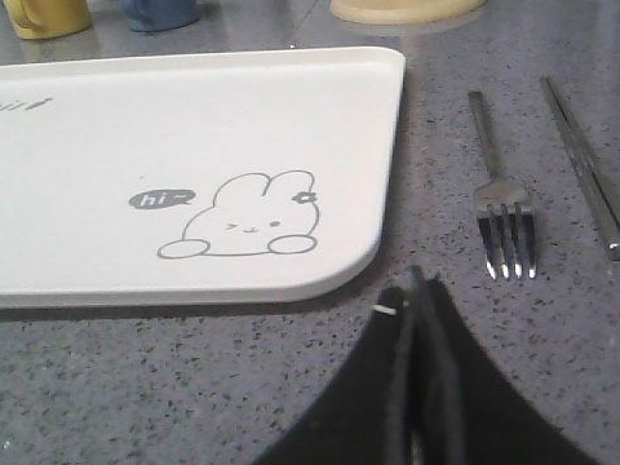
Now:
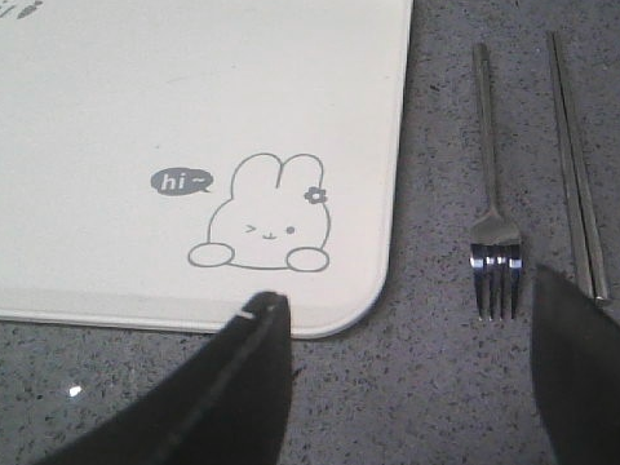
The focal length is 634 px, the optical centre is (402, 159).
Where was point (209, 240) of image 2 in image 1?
[184, 238]
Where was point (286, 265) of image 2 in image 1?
[267, 250]
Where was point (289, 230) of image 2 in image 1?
[274, 224]
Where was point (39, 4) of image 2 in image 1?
[49, 100]
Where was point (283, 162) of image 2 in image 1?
[272, 177]
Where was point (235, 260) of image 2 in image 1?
[210, 250]
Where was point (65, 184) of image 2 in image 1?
[37, 209]
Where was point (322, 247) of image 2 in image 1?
[309, 233]
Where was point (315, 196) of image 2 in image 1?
[304, 198]
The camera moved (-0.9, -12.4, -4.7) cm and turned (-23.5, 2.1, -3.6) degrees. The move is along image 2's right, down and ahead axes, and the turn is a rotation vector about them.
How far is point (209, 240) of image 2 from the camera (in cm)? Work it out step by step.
Match in image 1: (184, 238)
Lens distortion: small
Without the rotation = (184, 238) rotated by (23.5, -2.1, 3.6) degrees = (152, -44)
Parallax in y = -44 - 240 = -284 px
Pixels from centre = -44 - 159 = -203 px
Depth = (focal length · move down - pixels from centre · move ahead) / parallax = (634 · (-12.4) - (-203) · (-4.7)) / (-284) = (-7861.6 - 954.1) / (-284) = -8815.7 / (-284) = 31.0 cm
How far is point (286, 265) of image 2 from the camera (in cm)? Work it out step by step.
Match in image 1: (267, 250)
Lens distortion: small
Without the rotation = (267, 250) rotated by (23.5, -2.1, 3.6) degrees = (241, -25)
Parallax in y = -25 - 265 = -290 px
Pixels from centre = -25 - 159 = -184 px
Depth = (focal length · move down - pixels from centre · move ahead) / parallax = (634 · (-12.4) - (-184) · (-4.7)) / (-290) = (-7861.6 - 864.8) / (-290) = -8726.4 / (-290) = 30.1 cm
